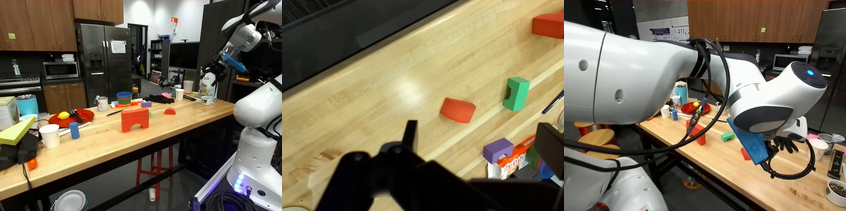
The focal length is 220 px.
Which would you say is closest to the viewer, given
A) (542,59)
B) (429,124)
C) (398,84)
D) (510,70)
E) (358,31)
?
(398,84)

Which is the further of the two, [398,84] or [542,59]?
[542,59]

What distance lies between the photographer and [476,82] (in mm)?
469

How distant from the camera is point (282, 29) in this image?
111.0cm

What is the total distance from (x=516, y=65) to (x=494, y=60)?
7.7 cm

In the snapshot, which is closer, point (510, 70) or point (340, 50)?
point (510, 70)

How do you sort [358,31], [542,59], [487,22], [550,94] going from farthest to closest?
[358,31]
[550,94]
[542,59]
[487,22]

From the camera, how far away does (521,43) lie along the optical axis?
480 mm

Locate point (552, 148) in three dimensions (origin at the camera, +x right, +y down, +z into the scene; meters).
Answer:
(0.082, 0.027, 0.132)

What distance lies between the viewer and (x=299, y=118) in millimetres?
343

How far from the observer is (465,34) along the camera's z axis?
1.321ft

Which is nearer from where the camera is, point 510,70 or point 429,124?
point 429,124

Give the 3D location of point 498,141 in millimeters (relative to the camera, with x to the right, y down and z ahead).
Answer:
(215, 102, 601)

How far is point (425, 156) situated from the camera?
19.59 inches

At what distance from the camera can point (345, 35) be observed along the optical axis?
123.0cm

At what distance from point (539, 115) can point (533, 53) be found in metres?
0.232

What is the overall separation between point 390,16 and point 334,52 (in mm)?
377

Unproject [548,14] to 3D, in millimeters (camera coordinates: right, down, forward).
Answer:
(277, -202, 456)

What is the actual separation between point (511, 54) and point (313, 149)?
0.442m

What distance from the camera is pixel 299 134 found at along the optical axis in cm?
35.3

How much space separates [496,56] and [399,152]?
41.3 centimetres

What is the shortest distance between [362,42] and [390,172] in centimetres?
127.9

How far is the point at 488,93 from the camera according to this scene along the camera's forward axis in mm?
503
